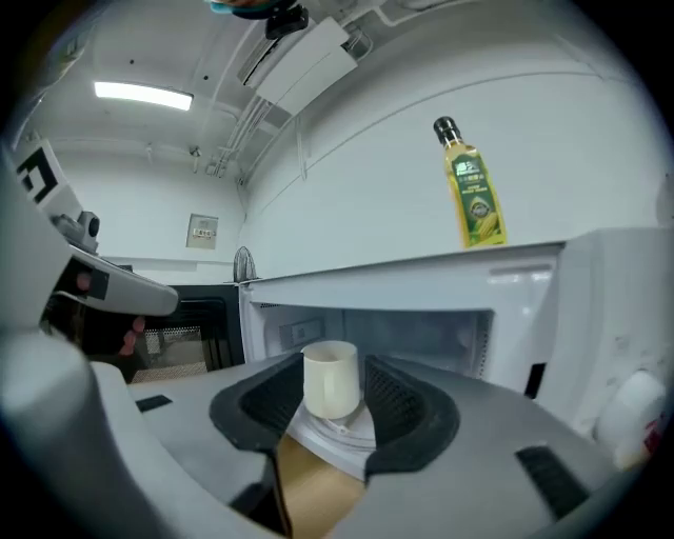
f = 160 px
Which is nearest the camera out of the yellow oil bottle seen at (471,199) and the point at (362,136)?
Answer:
the yellow oil bottle seen at (471,199)
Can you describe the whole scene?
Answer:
A gripper with two black textured jaws is around a cream-coloured cup or pitcher at the opening of a white appliance that looks like a microwave. A yellow bottle with a green label and a dark cap stands on top of the appliance. Behind it are white walls, and a bright ceiling light and pipes are overhead.
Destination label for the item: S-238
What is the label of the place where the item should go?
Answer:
S-238
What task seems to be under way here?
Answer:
A cup or pitcher seems to be being put into or taken out of a microwave-like appliance.
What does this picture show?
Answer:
A gripper with black jaws is around a small cream-coloured pitcher or cup in front of an open white microwave-like appliance.
